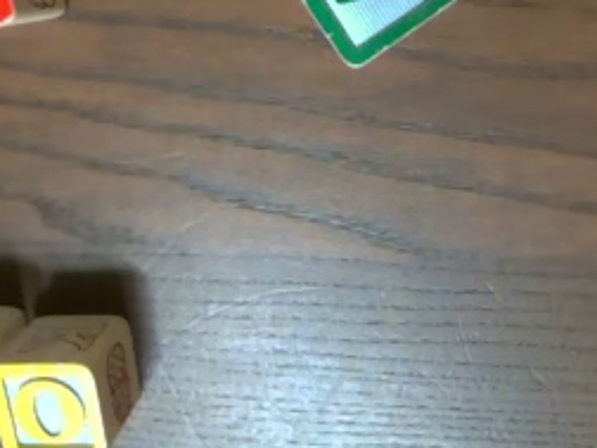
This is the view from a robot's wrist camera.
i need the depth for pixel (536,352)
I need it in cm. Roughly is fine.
Approx. 22 cm
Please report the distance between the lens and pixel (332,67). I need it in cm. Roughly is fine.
Approx. 20 cm
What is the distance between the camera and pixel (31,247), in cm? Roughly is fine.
Approx. 23 cm
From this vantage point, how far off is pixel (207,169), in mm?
Approx. 214 mm
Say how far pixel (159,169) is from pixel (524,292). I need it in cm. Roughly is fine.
Approx. 11 cm
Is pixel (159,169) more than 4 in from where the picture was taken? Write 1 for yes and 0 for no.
1
